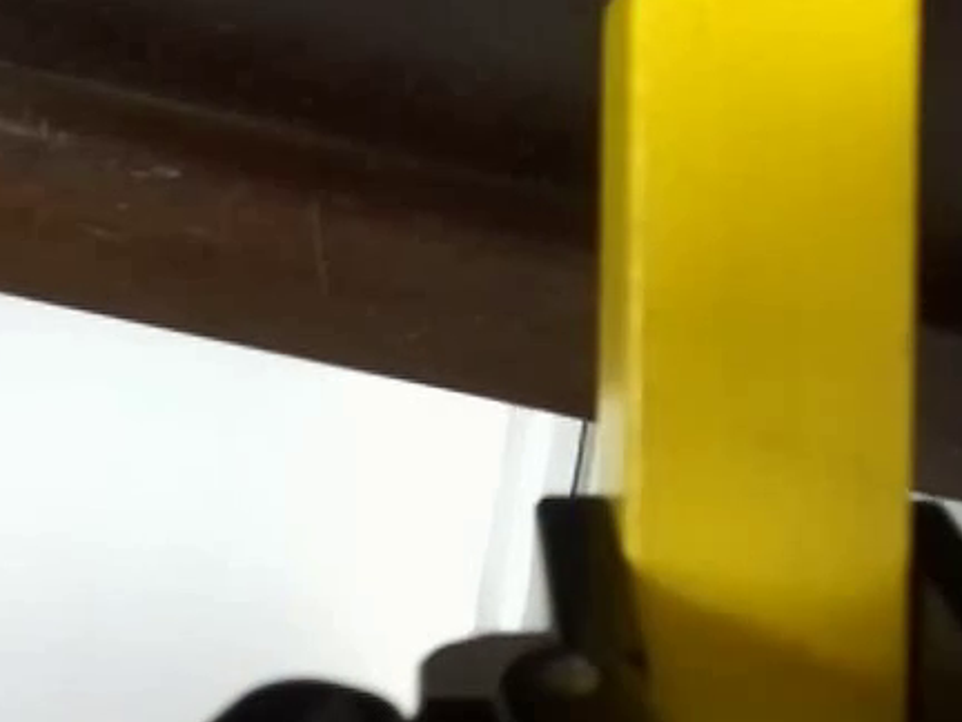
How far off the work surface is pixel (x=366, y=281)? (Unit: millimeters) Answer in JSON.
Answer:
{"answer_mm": 19}
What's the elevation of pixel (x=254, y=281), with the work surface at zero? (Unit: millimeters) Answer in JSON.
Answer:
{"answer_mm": 22}
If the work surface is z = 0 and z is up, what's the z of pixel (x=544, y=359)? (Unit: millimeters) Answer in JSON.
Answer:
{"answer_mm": 23}
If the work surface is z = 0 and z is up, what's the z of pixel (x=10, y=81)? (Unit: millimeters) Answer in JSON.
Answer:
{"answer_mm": 0}
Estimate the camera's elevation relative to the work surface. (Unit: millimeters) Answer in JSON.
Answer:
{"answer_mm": 97}
